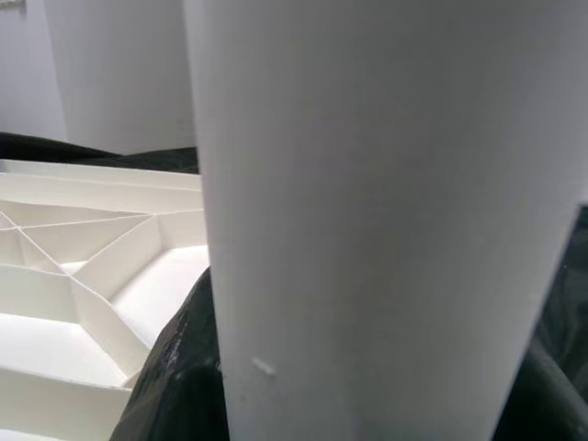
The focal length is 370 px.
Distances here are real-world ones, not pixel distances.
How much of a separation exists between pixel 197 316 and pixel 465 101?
0.053m

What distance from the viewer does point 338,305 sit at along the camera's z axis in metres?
0.054

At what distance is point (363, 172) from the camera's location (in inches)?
1.83

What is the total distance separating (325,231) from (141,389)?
0.040 metres

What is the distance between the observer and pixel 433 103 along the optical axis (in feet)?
0.141

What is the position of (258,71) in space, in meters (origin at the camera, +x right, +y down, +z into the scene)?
(-0.005, -0.019, 0.048)

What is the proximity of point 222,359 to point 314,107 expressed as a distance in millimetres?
41

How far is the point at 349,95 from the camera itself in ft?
0.144

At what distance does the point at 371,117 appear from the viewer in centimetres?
4.4

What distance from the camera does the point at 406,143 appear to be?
0.147ft

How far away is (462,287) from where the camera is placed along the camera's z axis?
0.053 metres

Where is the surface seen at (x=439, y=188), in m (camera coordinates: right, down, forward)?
(0.018, -0.003, 0.046)

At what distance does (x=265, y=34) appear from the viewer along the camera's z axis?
0.149 ft

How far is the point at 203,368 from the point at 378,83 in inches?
1.91

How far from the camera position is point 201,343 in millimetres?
61

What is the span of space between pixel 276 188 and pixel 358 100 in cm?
1.6

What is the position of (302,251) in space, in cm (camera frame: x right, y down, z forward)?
(0.1, 0.5, 5.2)
